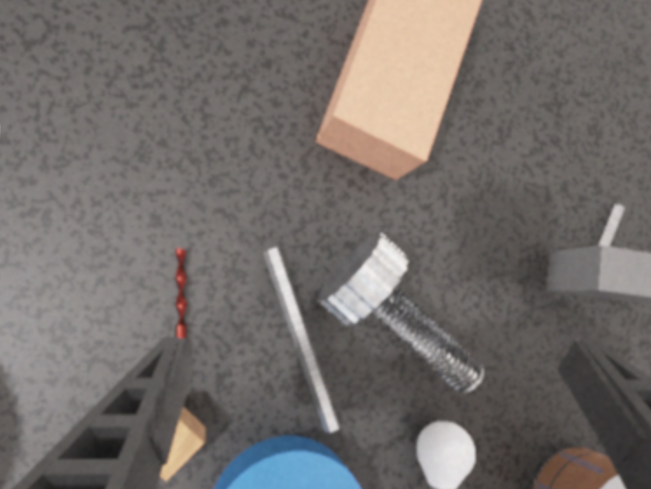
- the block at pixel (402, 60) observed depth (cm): 17.8
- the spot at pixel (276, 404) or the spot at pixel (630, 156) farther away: spot at pixel (630, 156)
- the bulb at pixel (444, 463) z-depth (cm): 16.7
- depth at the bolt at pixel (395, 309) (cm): 16.7
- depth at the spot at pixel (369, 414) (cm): 18.5
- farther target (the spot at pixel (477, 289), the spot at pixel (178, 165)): spot at pixel (477, 289)
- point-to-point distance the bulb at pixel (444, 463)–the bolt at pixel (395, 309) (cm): 7.0
